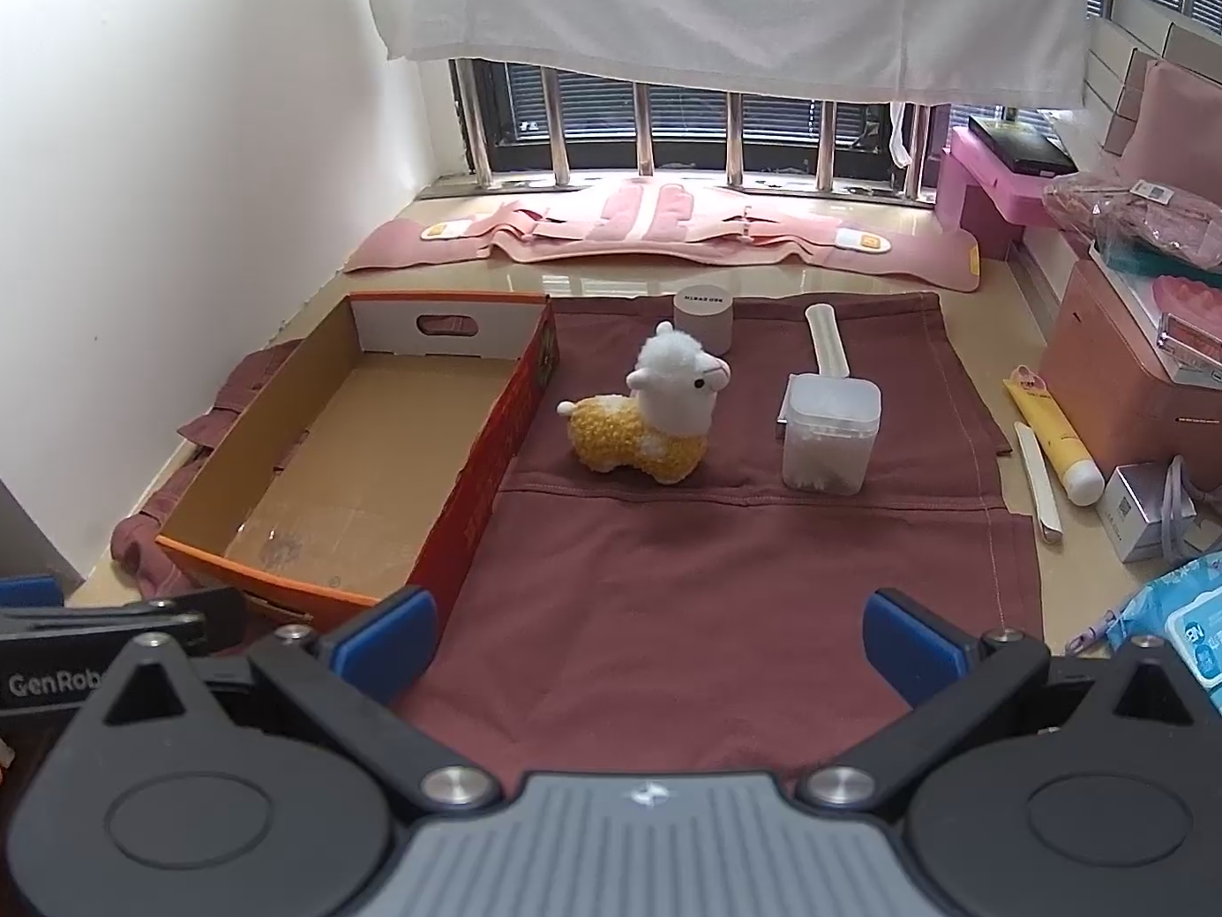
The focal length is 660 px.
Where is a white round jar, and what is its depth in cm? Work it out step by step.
Location: (702, 316)
Endpoints: (672, 320), (732, 320)
Span in pixels = 732 − 672 = 60 px
Actual span ≈ 5.5 cm
Depth = focal length × actual span ÷ span in pixels = 660 × 5.5 ÷ 60 = 60.5 cm
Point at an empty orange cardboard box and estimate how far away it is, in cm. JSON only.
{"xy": [509, 417], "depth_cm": 49.4}
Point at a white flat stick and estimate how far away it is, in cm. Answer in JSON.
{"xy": [825, 338], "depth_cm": 61.1}
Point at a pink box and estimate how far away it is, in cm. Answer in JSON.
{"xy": [1154, 372], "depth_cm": 37.7}
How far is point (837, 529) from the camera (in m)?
0.455
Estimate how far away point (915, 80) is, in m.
0.686
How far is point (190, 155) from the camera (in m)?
0.523
